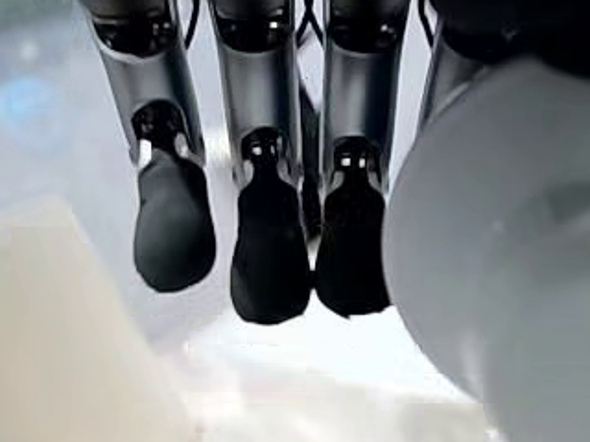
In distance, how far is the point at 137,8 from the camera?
0.10 m

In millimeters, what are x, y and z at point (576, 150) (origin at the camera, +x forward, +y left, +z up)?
(61, -31, 8)

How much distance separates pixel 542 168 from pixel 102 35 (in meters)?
0.09

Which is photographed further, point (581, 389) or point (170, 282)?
point (170, 282)

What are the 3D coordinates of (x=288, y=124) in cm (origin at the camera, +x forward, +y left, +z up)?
(13.4, 0.2, 2.3)

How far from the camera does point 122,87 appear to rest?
0.12 metres

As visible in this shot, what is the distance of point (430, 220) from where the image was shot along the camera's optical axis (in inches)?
3.02

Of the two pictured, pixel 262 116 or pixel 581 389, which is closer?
pixel 581 389

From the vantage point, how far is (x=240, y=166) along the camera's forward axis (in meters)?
0.14

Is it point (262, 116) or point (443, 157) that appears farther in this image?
point (262, 116)

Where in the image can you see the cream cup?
[39, 391]

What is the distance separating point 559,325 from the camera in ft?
0.20

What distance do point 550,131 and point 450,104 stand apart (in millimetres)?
14

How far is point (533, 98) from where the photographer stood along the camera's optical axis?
6.2cm

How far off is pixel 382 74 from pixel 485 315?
0.226ft

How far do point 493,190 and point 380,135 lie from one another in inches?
2.50

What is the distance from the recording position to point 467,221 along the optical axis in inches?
2.86

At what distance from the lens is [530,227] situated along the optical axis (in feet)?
0.21
